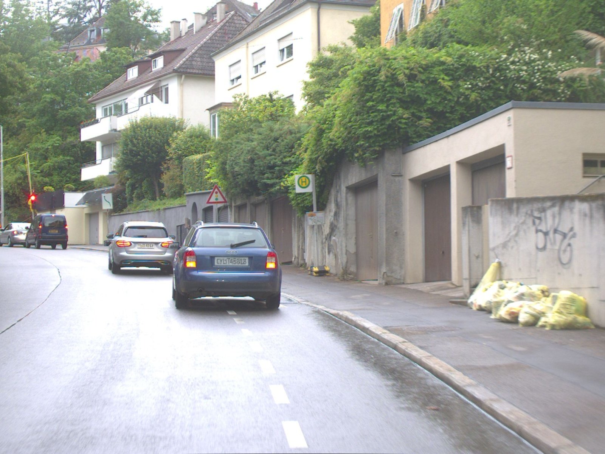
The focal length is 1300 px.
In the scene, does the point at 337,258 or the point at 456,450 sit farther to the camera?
the point at 337,258

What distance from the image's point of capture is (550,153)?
69.7 ft

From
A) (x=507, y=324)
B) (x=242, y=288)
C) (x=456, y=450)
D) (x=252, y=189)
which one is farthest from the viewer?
(x=252, y=189)

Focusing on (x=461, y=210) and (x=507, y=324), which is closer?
(x=507, y=324)

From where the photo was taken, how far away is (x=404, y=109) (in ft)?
90.0

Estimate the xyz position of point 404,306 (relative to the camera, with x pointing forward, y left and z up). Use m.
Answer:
(20.47, -1.61, -1.25)

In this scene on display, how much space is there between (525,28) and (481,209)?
27.2 feet

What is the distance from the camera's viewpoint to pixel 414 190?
27912 mm

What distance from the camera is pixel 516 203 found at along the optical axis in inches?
735

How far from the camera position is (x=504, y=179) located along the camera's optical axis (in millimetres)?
23126

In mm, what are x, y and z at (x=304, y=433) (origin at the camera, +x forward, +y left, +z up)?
(8890, -11, -1407)

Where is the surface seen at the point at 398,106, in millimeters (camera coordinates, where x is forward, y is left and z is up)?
(27539, -2034, 2550)

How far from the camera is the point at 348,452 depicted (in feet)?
26.8

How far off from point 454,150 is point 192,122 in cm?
4487

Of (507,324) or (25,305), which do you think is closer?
(507,324)

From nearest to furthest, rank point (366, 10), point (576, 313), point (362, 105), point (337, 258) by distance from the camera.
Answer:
point (576, 313), point (362, 105), point (337, 258), point (366, 10)

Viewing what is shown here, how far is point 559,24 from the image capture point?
2928 cm

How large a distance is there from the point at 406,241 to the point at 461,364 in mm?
15721

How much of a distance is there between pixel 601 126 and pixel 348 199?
12.0 metres

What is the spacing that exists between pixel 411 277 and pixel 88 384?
17096mm

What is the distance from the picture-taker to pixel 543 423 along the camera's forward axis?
8.83m

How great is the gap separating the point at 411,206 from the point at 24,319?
37.2 ft

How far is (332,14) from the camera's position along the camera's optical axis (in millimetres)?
59690
